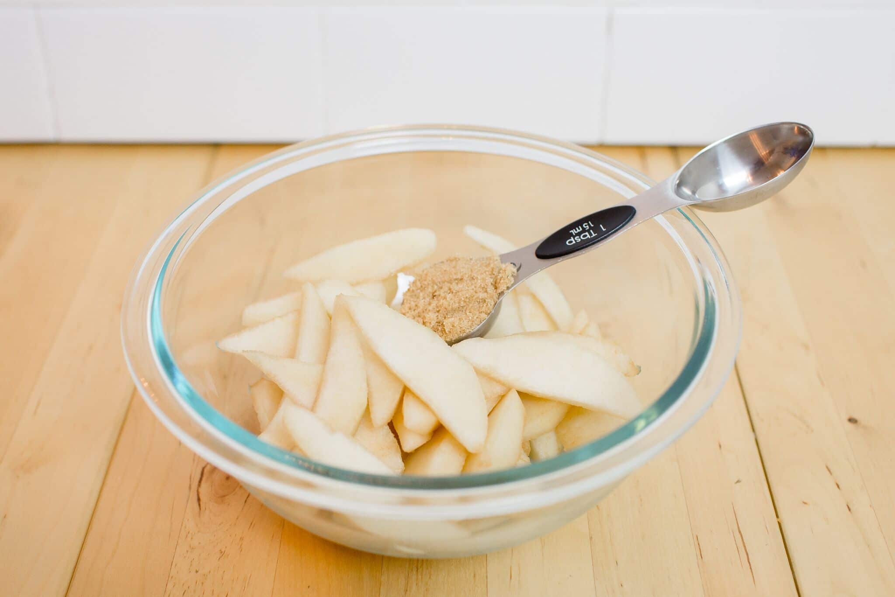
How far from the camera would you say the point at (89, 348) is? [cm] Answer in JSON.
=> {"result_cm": 53}
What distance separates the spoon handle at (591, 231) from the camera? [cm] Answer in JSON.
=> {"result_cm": 46}
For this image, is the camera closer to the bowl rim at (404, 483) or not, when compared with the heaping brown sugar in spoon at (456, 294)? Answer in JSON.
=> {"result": true}
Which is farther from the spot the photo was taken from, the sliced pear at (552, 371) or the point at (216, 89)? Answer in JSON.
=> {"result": "point at (216, 89)"}
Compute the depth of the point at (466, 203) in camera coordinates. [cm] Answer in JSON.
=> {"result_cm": 52}
